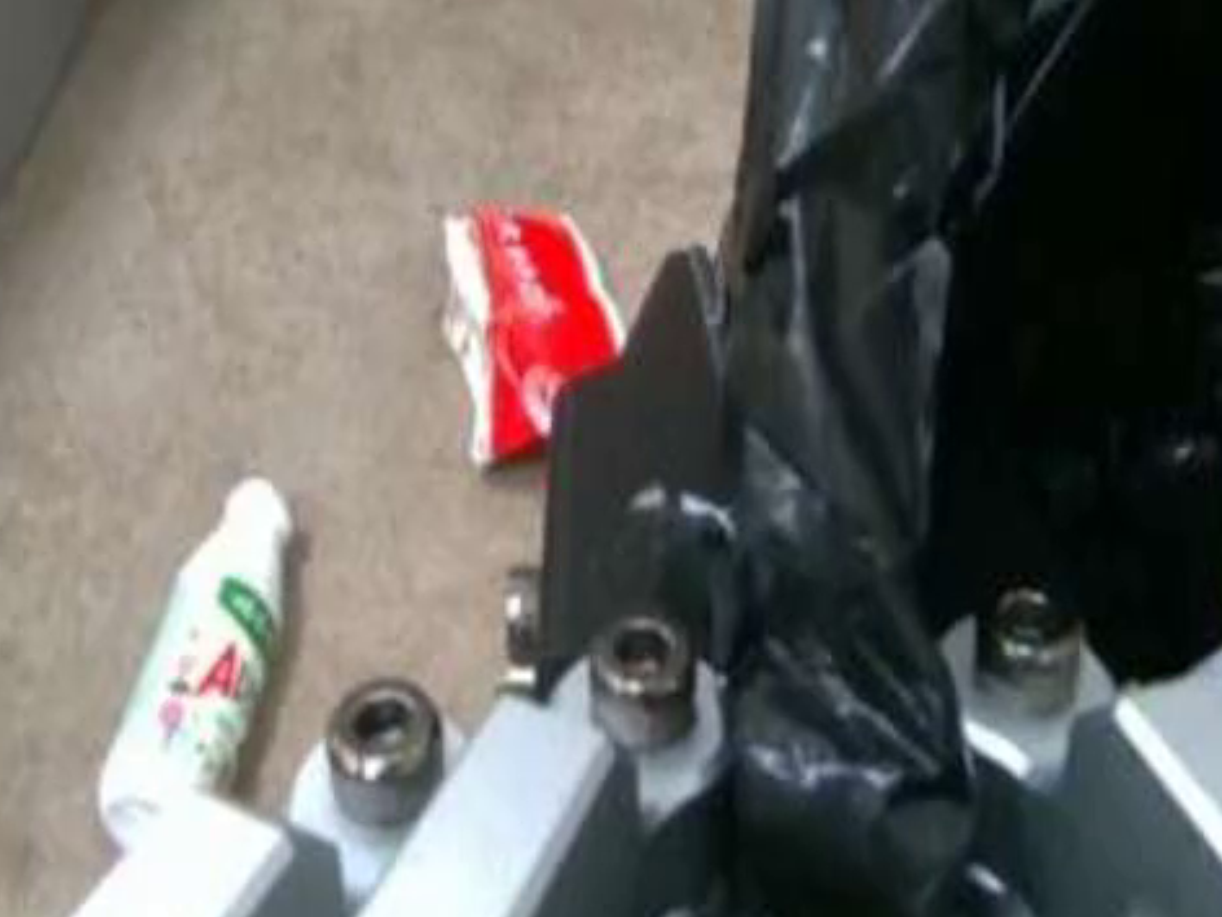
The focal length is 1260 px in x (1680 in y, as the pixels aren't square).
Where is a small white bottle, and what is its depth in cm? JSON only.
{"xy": [200, 669], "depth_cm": 51.0}
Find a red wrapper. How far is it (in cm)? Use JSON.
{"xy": [524, 319], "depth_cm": 63.1}
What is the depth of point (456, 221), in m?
0.67
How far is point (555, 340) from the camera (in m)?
0.63
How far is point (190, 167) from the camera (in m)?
0.80
